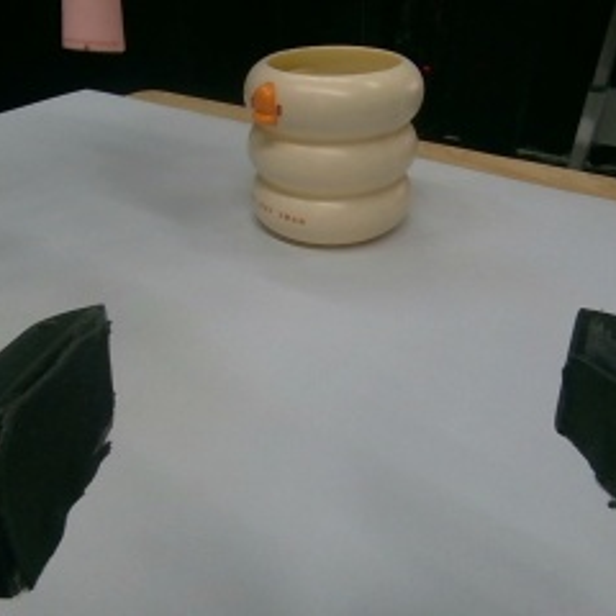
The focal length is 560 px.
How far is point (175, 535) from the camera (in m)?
0.185
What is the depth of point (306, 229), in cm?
32.8
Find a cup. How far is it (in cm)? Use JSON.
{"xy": [334, 96], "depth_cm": 28.6}
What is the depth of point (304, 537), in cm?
18.2
